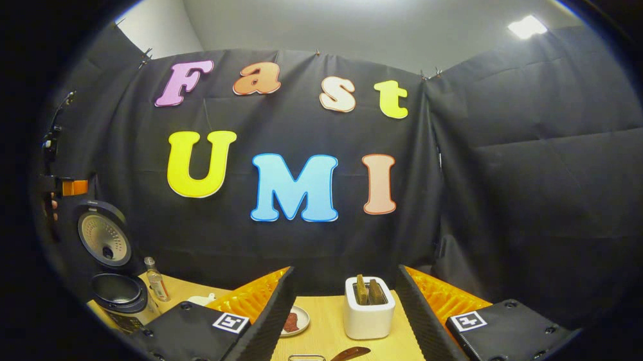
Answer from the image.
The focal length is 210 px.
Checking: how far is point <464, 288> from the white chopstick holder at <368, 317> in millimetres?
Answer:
about 586mm
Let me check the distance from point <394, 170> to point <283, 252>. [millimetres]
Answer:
about 647mm
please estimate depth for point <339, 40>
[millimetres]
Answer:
about 1248mm
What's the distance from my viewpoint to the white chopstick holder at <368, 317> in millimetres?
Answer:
about 380mm
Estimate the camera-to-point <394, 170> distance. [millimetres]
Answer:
about 922mm
